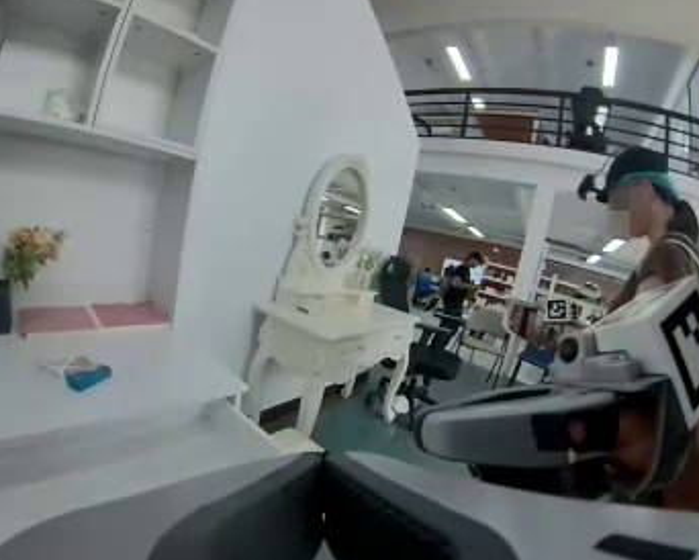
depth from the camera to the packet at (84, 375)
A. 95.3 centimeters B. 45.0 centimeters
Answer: B
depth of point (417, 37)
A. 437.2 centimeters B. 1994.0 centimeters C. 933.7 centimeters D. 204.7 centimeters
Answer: A
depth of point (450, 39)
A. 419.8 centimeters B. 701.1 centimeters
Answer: A
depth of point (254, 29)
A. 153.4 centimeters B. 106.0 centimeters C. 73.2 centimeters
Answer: B
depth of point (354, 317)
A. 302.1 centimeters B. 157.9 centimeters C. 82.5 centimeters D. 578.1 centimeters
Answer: B
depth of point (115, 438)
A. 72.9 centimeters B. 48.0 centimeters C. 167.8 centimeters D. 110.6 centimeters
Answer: B
